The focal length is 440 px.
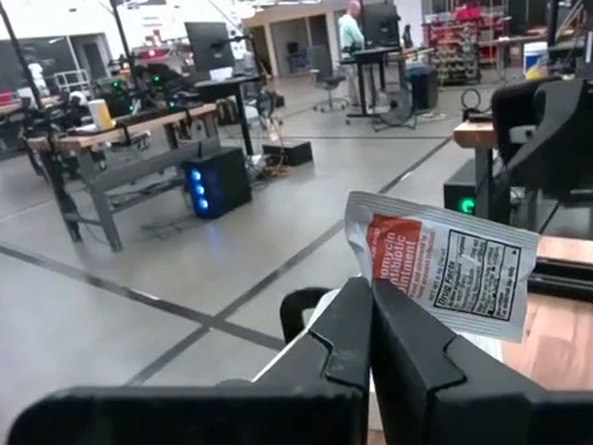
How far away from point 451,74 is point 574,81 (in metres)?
5.348

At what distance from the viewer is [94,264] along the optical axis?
299.4 centimetres

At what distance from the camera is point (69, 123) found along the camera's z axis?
261.1cm

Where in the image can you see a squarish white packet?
(449,268)

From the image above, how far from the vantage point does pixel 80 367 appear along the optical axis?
1.919 metres

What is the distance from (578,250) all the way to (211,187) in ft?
9.351

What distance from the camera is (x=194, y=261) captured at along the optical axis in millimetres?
2769

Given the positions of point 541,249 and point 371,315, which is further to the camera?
point 541,249

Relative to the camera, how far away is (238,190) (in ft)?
11.437

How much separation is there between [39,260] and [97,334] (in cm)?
136.0

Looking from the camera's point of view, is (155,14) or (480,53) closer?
(155,14)

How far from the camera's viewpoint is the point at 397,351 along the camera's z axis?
7.4 centimetres

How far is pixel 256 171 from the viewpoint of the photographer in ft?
12.967

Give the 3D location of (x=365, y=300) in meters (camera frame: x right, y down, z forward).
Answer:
(0.014, 0.016, 0.089)

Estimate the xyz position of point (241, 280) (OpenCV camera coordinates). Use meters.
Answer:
(-0.293, 0.316, 2.405)

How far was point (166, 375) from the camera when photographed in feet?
5.776

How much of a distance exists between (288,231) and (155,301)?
3.131ft

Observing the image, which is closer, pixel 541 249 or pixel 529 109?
pixel 529 109
